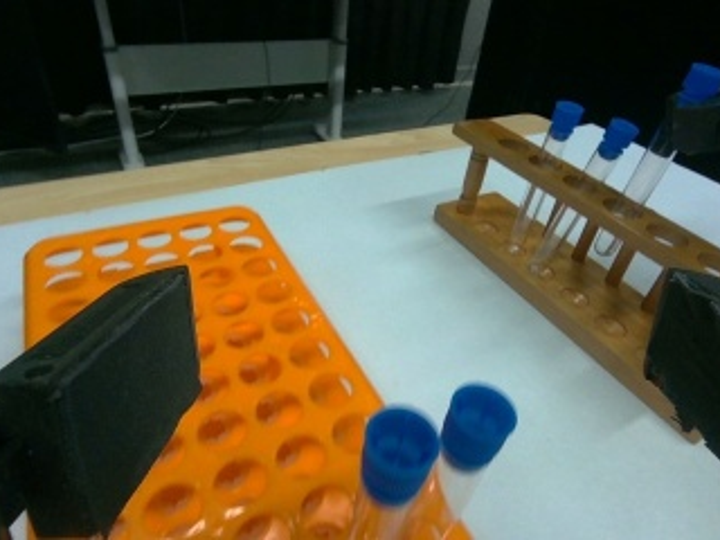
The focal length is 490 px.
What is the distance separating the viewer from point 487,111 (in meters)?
1.594

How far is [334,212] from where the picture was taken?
40.7cm

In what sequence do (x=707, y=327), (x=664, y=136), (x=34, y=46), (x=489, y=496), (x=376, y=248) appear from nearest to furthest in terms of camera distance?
(x=707, y=327) → (x=489, y=496) → (x=664, y=136) → (x=376, y=248) → (x=34, y=46)

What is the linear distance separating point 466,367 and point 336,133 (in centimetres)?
176.8

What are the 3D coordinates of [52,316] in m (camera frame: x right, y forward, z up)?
(-0.138, 0.223, -0.021)

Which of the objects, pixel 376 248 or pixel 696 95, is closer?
pixel 696 95

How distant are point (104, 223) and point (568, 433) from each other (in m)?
0.338

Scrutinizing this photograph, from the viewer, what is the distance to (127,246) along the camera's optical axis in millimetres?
272

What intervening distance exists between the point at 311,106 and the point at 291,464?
2.299 meters

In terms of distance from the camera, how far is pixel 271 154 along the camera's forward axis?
20.74 inches

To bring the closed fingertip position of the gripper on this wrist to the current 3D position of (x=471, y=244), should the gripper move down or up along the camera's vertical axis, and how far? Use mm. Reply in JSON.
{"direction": "up", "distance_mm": 28}

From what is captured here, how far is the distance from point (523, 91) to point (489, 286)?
1298mm

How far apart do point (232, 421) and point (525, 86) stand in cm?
149.1

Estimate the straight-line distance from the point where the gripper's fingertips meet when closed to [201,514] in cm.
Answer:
10.8

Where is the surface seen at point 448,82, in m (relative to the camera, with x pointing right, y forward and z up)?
(0.506, 2.756, 1.067)

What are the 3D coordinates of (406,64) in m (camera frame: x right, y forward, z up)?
(0.240, 2.521, 1.067)

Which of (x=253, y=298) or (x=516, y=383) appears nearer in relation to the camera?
(x=253, y=298)

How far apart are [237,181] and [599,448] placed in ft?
1.230

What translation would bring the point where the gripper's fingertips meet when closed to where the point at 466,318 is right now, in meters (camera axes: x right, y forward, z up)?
(0.057, 0.205, -0.024)

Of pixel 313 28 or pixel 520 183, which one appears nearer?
pixel 520 183

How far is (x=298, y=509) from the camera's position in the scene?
0.164m

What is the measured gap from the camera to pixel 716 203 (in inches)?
19.09

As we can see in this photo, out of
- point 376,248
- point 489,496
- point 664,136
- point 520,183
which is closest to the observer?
point 489,496

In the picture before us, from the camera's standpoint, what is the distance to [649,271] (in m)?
0.377

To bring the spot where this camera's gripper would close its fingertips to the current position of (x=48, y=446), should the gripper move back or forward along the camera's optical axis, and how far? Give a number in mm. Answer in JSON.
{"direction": "back", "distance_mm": 55}

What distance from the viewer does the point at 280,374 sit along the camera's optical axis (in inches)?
8.21

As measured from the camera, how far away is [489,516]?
0.709ft
